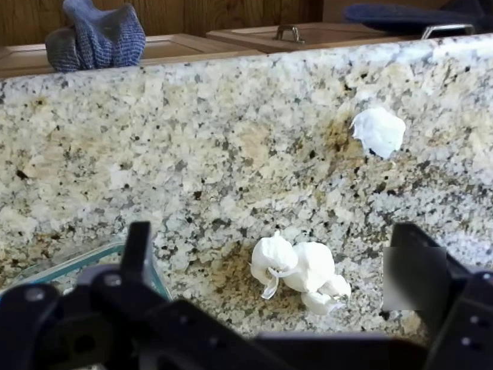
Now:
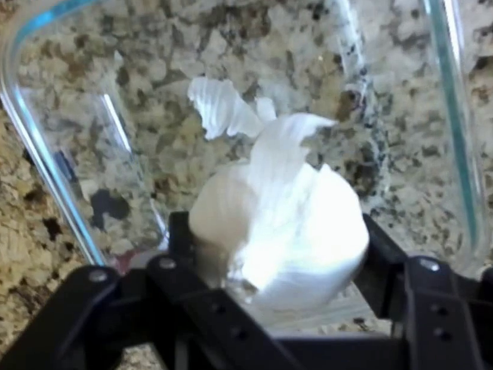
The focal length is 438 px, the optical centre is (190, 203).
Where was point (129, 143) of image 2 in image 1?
hidden
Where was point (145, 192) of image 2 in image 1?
hidden
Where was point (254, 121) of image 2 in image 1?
hidden
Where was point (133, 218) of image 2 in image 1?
hidden
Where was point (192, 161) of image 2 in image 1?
hidden
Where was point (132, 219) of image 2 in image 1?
hidden
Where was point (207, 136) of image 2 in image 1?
hidden
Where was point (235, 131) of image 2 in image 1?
hidden
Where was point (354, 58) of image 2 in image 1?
hidden
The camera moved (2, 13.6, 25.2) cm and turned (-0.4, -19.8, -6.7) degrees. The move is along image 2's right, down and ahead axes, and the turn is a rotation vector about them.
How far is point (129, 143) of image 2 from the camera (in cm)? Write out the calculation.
In image 1: hidden, so can't triangulate
Depth by eye ≈ 24.0 cm
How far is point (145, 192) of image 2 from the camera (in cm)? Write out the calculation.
In image 1: hidden, so can't triangulate
Depth by eye ≈ 25.1 cm
